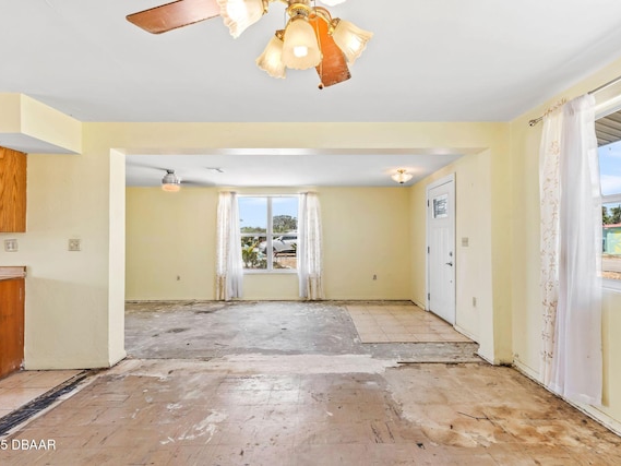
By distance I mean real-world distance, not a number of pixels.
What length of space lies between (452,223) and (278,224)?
3.41 m

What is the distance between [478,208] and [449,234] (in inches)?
51.0

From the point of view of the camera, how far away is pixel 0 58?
2.08 m

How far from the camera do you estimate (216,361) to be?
3.36m

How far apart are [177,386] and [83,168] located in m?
2.21

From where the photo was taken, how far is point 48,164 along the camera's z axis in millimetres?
3207

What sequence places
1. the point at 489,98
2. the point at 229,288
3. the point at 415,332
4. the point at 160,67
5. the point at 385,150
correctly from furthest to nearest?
the point at 229,288 > the point at 415,332 > the point at 385,150 > the point at 489,98 > the point at 160,67

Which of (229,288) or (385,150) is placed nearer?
(385,150)

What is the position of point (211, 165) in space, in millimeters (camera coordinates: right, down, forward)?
(-1376, -939, 4655)

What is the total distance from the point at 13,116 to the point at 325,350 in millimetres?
3435

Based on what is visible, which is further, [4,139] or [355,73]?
[4,139]

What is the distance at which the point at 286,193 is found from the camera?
6608mm

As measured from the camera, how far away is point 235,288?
6493 mm

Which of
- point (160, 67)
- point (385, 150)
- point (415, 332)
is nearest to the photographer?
point (160, 67)

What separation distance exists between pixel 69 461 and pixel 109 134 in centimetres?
263

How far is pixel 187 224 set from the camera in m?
6.63

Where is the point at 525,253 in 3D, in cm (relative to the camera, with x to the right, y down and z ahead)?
(193, 19, 296)

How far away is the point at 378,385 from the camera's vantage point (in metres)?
2.76

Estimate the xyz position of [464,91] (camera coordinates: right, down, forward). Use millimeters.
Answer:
(1162, -1070, 2495)

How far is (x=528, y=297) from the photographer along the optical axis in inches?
115

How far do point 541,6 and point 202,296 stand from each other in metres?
6.40

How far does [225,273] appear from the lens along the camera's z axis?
6461 mm
